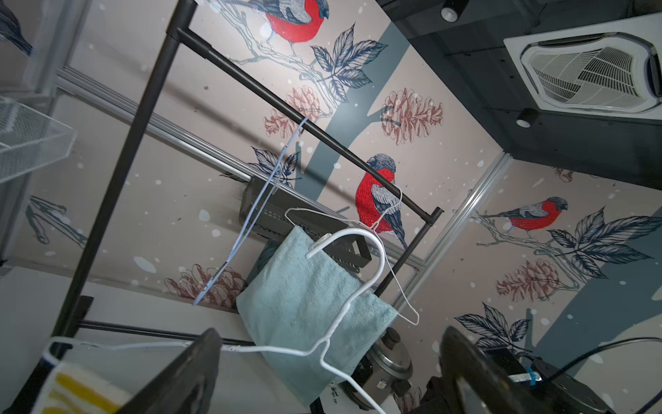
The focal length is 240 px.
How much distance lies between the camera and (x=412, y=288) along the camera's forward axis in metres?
1.046

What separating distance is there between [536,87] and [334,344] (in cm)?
286.2

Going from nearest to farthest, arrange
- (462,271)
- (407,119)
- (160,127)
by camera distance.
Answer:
(160,127) < (407,119) < (462,271)

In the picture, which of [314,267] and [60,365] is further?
[314,267]

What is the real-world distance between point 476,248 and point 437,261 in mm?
163

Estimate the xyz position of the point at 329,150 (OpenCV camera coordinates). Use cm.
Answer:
(-0.7, -16.2, 72.5)

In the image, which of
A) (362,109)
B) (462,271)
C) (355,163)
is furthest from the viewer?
(462,271)

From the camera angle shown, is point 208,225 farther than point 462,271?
No

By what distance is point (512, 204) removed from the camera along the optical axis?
0.843 metres

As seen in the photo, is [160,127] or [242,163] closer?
[160,127]

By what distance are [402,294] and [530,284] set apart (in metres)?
0.469

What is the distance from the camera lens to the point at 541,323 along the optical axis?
2.170 ft

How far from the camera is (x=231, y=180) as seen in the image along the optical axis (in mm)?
655

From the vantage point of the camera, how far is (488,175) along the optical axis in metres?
0.943

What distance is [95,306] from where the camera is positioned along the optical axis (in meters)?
0.542

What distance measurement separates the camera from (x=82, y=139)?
0.506m

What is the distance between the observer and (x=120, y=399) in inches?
6.81

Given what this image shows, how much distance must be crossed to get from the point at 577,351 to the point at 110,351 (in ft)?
3.509

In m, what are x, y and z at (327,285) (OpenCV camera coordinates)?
(-0.008, 0.173, 0.565)

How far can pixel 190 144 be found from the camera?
549 millimetres

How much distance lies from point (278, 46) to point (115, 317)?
0.713m

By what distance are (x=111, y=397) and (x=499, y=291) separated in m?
0.933

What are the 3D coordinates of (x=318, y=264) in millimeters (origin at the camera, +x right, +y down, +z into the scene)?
(-31, 128, 568)
